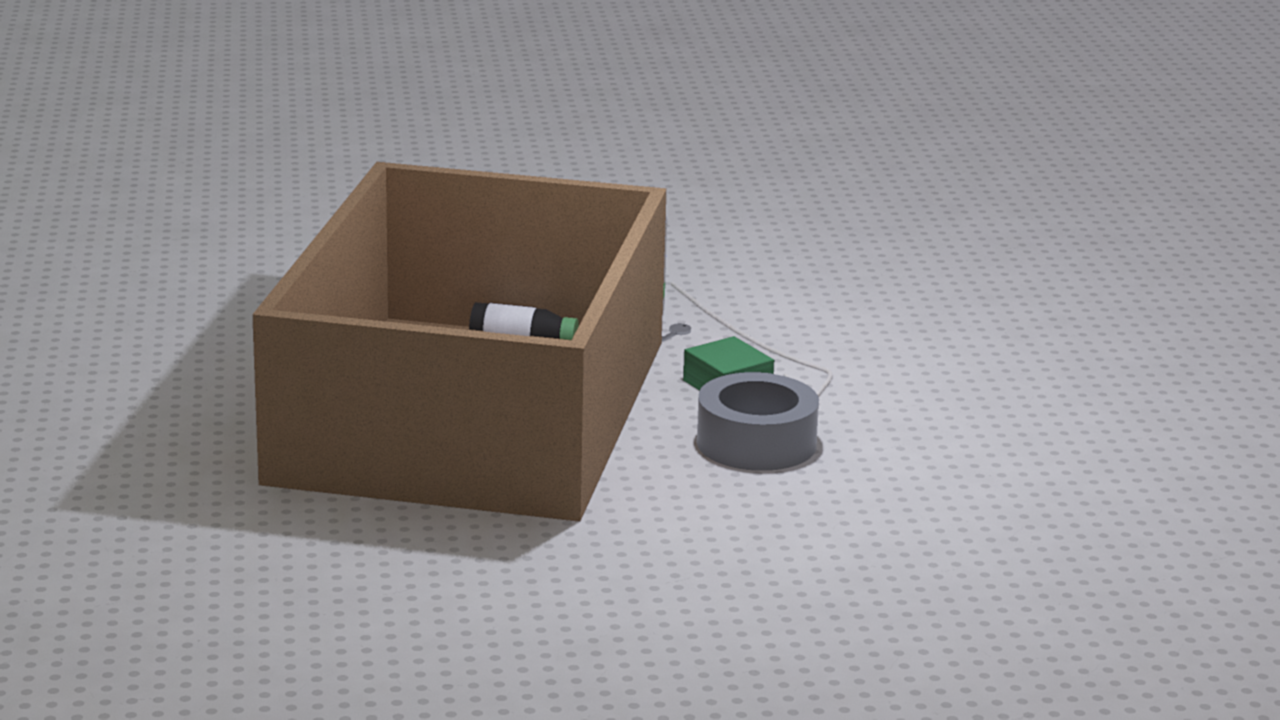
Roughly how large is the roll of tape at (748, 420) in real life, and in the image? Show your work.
Real size ~ 11.2 cm
Endpoints: (697, 418), (817, 424)
Apparent size = sqrt((817 - 697)**2 + (424 - 418)**2) = 120 px
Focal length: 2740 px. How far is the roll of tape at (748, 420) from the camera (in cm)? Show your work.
Distance from the camera = focal length * real size / apparent size = 2740 * 11.2 / 120 = 255.7 cm
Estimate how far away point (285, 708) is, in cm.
215.0
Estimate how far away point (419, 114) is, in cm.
342.1
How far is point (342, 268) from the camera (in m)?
2.647
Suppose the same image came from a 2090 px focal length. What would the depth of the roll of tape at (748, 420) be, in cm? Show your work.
Distance from the camera = focal length * real size / apparent size = 2090 * 11.2 / 120 = 195.1 cm
